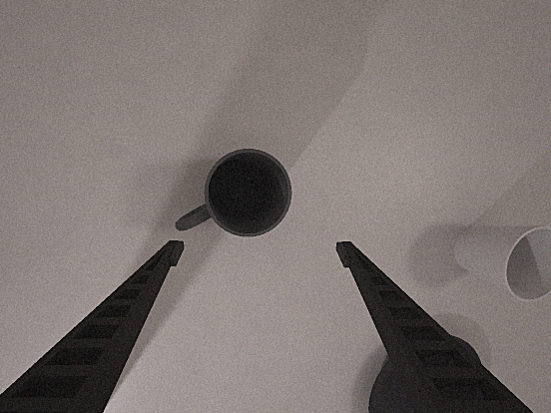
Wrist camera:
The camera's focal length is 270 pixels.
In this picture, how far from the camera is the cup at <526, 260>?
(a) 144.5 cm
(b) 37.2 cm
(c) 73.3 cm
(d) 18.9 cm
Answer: (b) 37.2 cm
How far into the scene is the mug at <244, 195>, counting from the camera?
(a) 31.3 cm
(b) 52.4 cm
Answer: (a) 31.3 cm
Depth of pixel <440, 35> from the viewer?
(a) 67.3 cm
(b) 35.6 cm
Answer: (b) 35.6 cm
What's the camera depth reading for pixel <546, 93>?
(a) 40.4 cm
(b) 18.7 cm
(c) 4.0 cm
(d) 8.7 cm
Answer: (a) 40.4 cm
